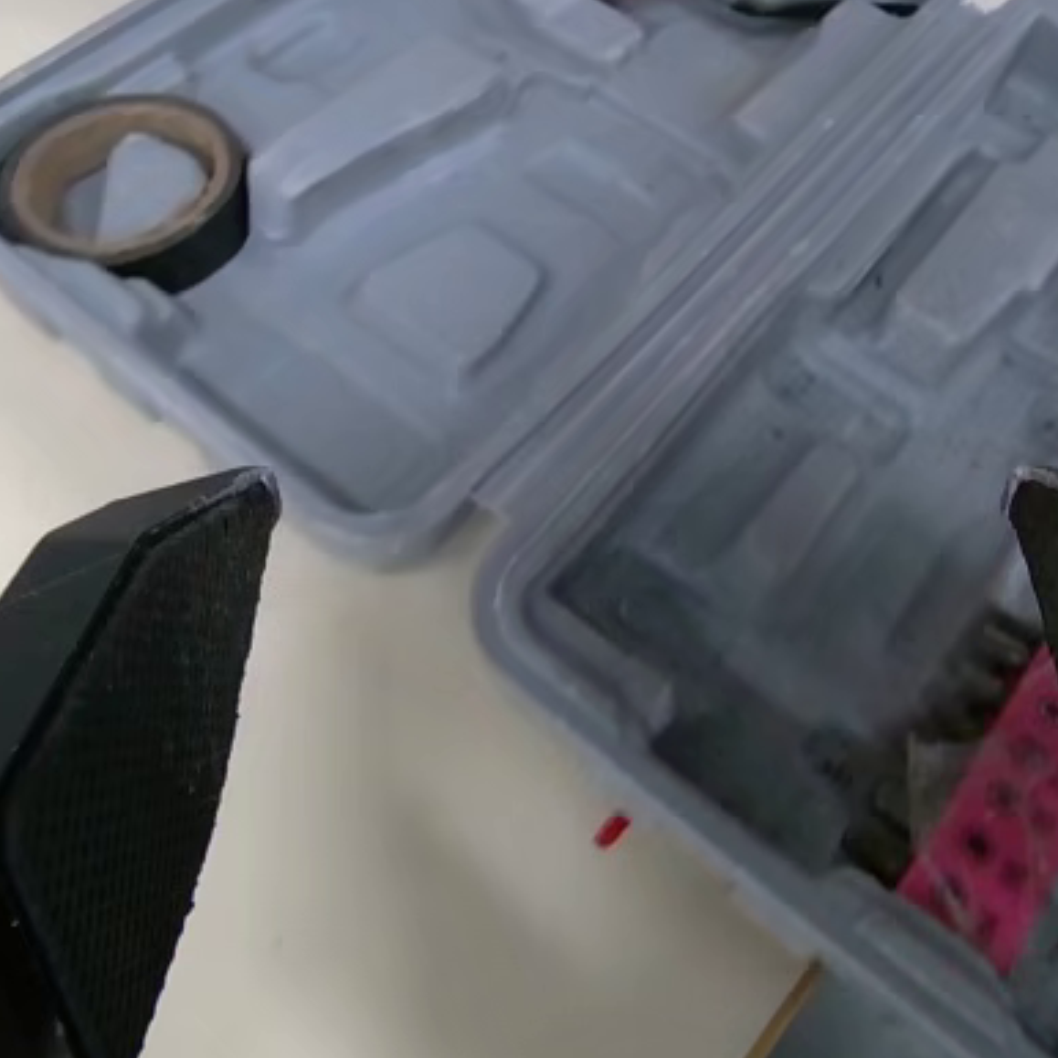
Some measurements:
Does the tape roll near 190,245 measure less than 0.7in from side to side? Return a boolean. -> False
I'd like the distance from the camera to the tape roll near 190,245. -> 188mm
